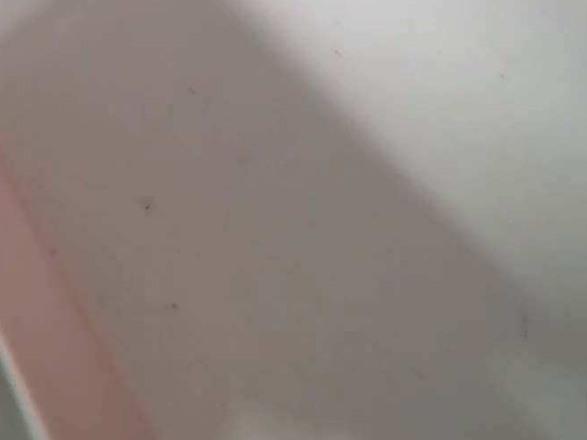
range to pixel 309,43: 17.0 centimeters.
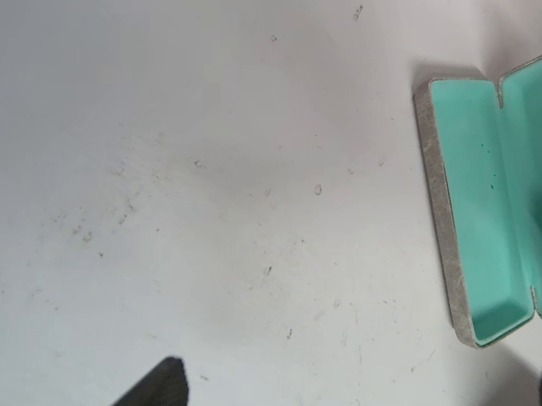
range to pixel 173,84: 19.3 centimeters.
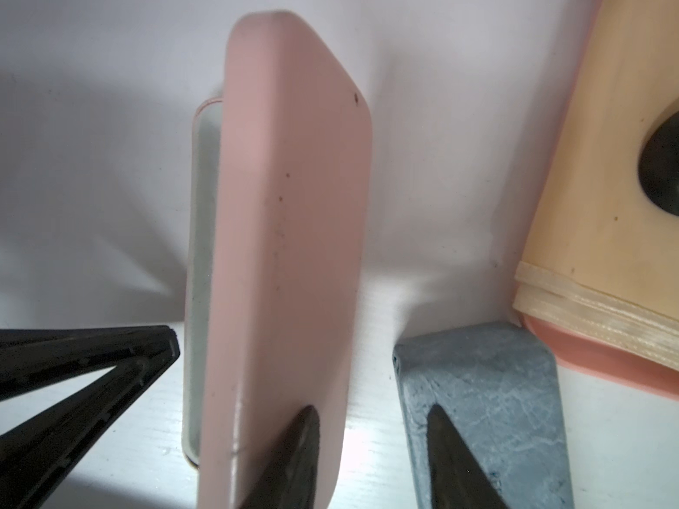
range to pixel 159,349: 13.3 centimeters.
